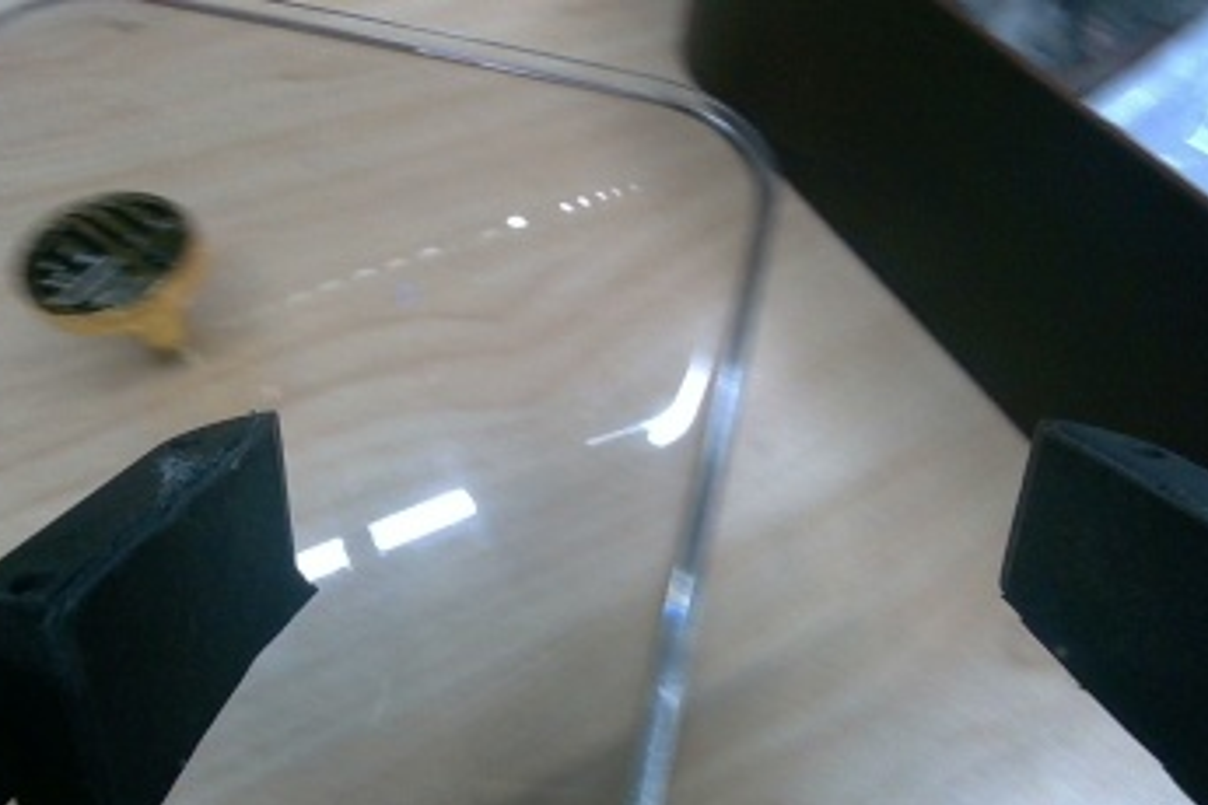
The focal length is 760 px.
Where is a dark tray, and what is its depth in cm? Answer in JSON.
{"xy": [961, 194], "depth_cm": 15.9}
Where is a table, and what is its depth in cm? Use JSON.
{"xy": [891, 596], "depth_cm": 15.0}
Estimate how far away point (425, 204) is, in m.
0.201
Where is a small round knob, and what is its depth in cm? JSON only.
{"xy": [117, 264], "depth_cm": 14.5}
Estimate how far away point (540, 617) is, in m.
0.146
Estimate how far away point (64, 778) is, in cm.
5.7
